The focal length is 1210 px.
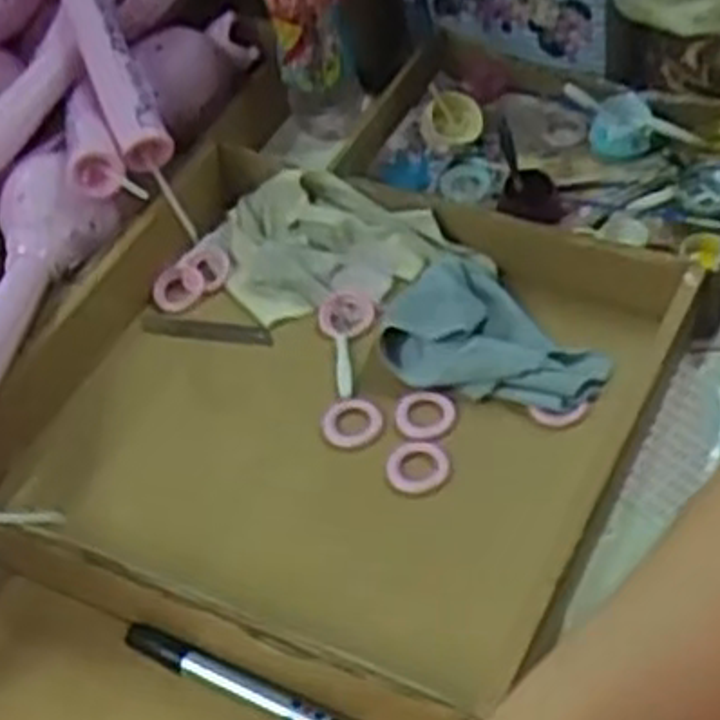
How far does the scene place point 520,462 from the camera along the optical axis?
2.432 ft

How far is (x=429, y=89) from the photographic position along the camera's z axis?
36.79 inches

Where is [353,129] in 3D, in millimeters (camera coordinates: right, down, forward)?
(-5, -184, 978)

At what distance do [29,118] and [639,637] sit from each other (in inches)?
26.67

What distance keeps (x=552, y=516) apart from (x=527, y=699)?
44.4 cm

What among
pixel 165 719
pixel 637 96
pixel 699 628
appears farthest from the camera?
pixel 637 96

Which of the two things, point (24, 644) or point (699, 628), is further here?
point (24, 644)

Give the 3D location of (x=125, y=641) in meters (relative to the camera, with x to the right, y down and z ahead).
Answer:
(-0.132, 0.158, 0.676)

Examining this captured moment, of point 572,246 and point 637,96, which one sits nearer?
point 572,246

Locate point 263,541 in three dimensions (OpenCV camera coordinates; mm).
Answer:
(-56, 106, 703)

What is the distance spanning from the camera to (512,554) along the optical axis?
2.301 feet

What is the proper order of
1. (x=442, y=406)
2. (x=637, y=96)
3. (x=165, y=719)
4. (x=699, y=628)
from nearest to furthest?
(x=699, y=628), (x=165, y=719), (x=442, y=406), (x=637, y=96)

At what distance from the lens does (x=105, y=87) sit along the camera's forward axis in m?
0.83

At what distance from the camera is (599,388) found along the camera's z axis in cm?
75.9

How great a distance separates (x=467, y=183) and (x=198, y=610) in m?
0.41

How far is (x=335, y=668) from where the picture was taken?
60.3 cm

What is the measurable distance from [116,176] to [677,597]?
1.939 feet

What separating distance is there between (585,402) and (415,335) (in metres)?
0.12

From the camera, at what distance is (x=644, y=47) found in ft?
2.95

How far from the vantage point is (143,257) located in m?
0.85

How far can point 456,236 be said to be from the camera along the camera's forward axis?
83.3 centimetres

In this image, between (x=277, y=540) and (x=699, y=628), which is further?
(x=277, y=540)

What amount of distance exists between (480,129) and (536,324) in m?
0.22
